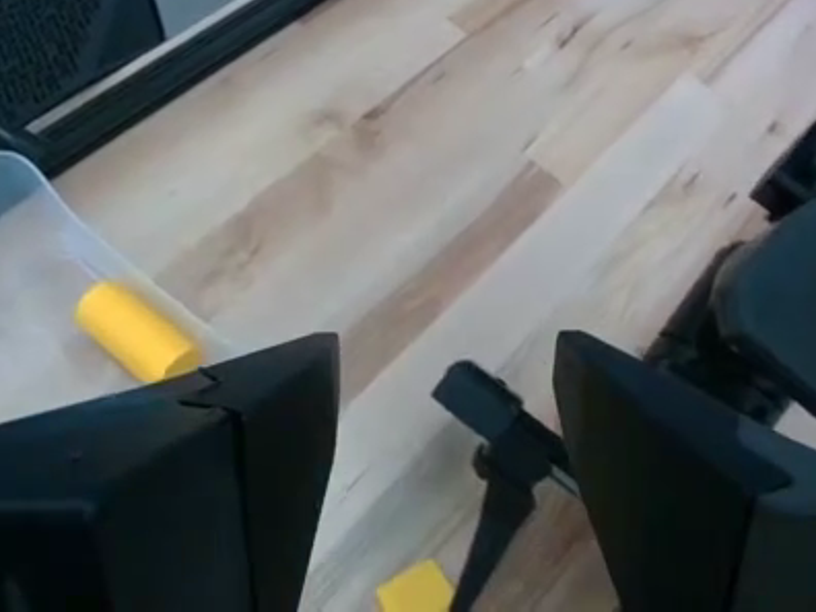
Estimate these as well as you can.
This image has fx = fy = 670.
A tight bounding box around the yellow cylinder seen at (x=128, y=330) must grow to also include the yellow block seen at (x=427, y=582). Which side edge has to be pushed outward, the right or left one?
right

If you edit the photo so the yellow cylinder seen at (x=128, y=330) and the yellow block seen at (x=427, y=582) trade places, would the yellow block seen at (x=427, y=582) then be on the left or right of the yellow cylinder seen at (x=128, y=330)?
left

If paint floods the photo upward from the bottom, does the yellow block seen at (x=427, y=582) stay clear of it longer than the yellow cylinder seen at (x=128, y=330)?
no

